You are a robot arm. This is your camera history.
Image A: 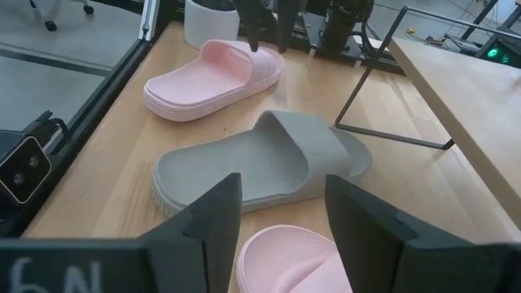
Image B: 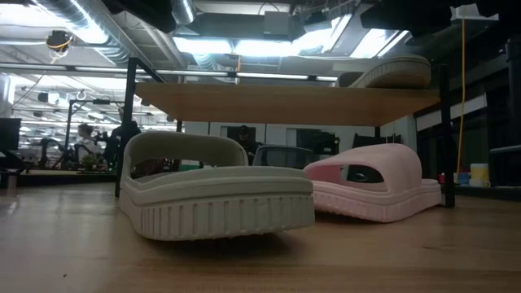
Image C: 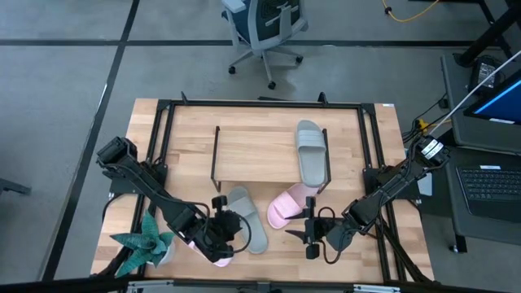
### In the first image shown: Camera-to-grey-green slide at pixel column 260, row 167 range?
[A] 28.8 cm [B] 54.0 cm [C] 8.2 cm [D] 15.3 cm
[A] 28.8 cm

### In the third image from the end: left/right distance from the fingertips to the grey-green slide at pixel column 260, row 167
Left: 1.0 cm

